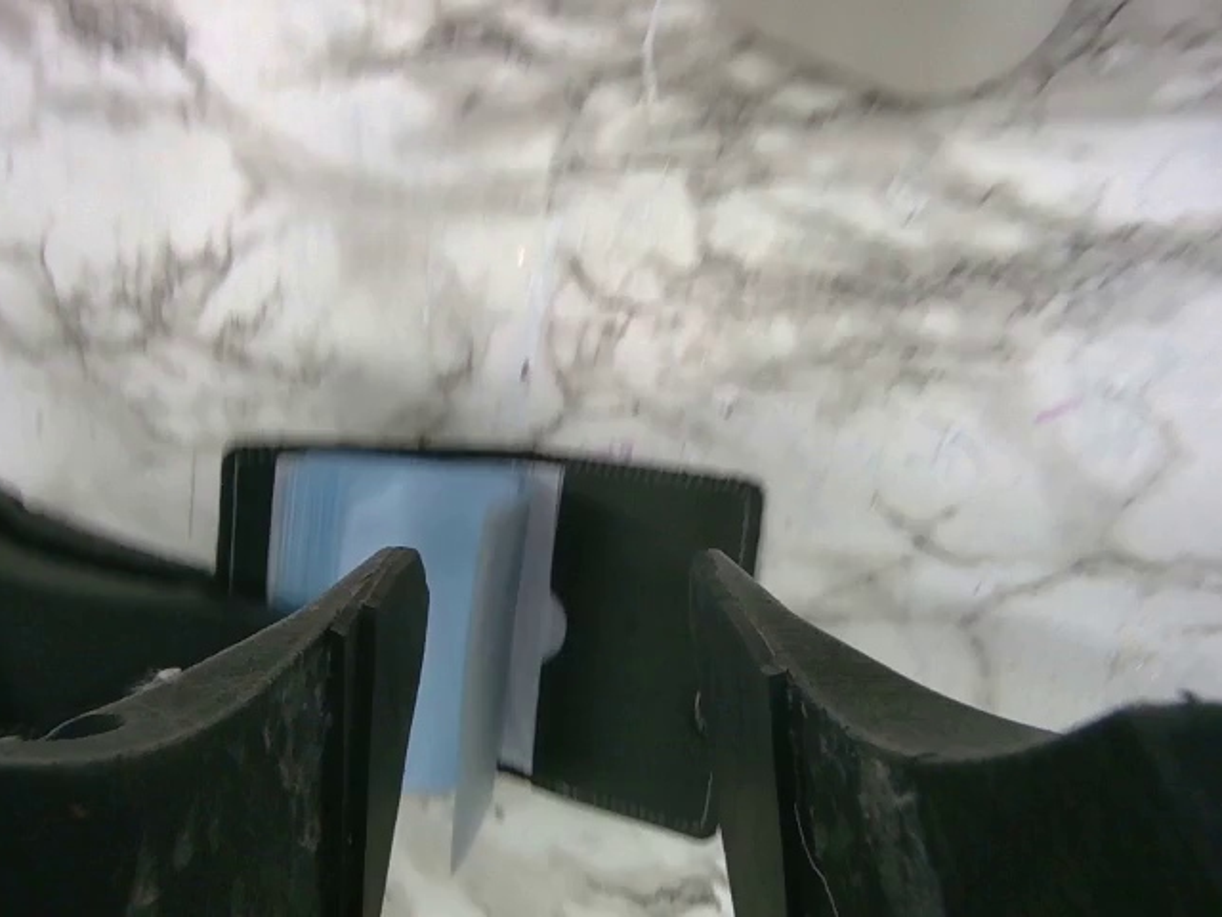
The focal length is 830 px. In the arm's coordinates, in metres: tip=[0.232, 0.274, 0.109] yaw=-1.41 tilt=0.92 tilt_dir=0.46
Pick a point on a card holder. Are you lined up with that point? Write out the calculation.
Card holder: pixel (621, 746)
Going straight down, the gripper lands at: (687, 527)
Error right in the picture: about -0.021 m
Error up in the picture: about -0.066 m
Picture right, in the arm's axes = (cos(yaw), sin(yaw)) = (cos(-1.41), sin(-1.41)) = (0.160, -0.987)
Picture up, in the arm's axes = (-sin(yaw), cos(yaw)) = (0.987, 0.160)
Move = error right * picture right + error up * picture up = -0.021 * (0.160, -0.987) + (-0.066) * (0.987, 0.160) = (-0.069, 0.010) m
Goal = tip + move = (0.232, 0.274) + (-0.069, 0.010) = (0.163, 0.284) m
Distance to move = sqrt((-0.069)^2 + 0.010^2) = 0.070 m
Lined up (within 0.02 m)? 0.070 >= 0.02, so no
